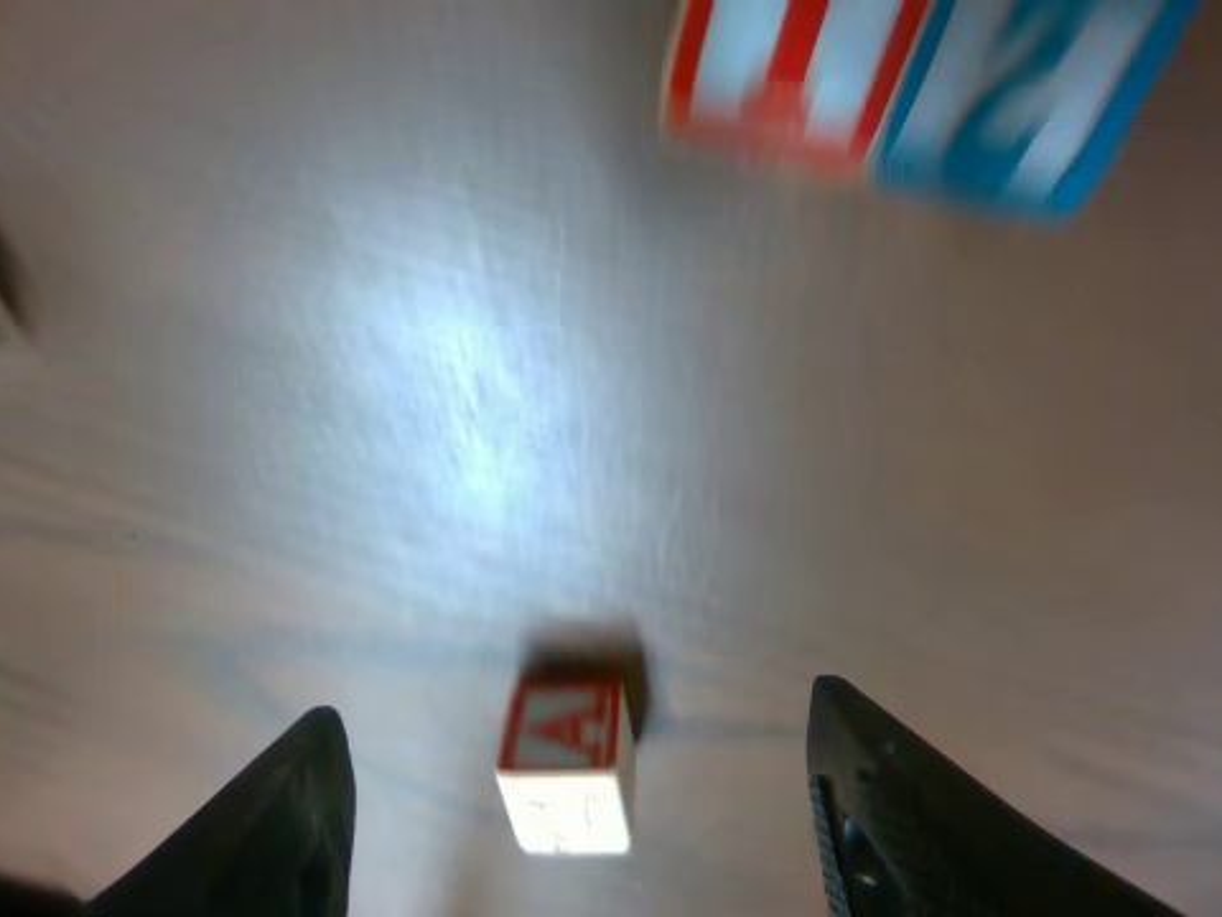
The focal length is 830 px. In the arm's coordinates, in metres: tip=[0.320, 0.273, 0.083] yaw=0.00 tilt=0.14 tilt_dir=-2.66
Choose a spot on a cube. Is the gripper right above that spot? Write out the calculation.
Cube: pixel (568, 734)
Spot straight below the gripper: (609, 418)
Offset right in the image ≈ -0.006 m
Offset up in the image ≈ -0.079 m
Image right, in the arm's axes = (cos(yaw), sin(yaw)) = (cos(0.00), sin(0.00)) = (1.000, 0.000)
Image up, in the arm's axes = (-sin(yaw), cos(yaw)) = (0.000, 1.000)
Move = offset right × image right + offset up × image up = -0.006 × (1.000, 0.000) + (-0.079) × (0.000, 1.000) = (-0.006, -0.079) m
Target = tip + move = (0.320, 0.273) + (-0.006, -0.079) = (0.314, 0.194) m
Length of the move = √((-0.006)² + (-0.079)²) = 0.079 m
Lined up (within 0.02 m)? 0.079 ≥ 0.02, so no
